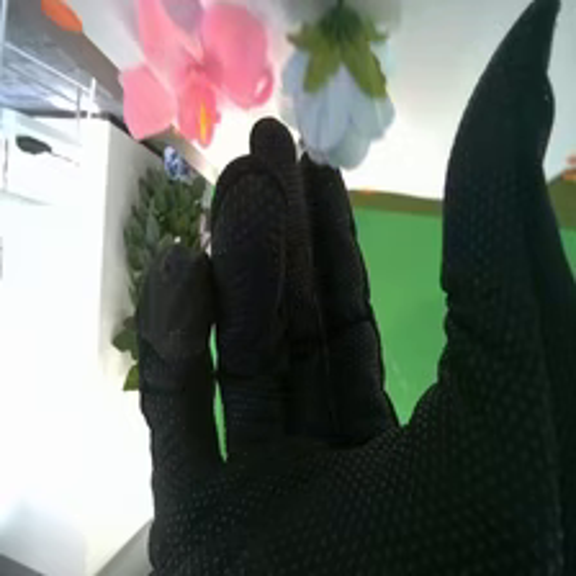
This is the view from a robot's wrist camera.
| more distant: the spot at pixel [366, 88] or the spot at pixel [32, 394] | spot at pixel [32, 394] |
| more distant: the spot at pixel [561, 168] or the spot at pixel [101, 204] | spot at pixel [101, 204] |
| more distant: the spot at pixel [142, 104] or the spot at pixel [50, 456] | spot at pixel [50, 456] |
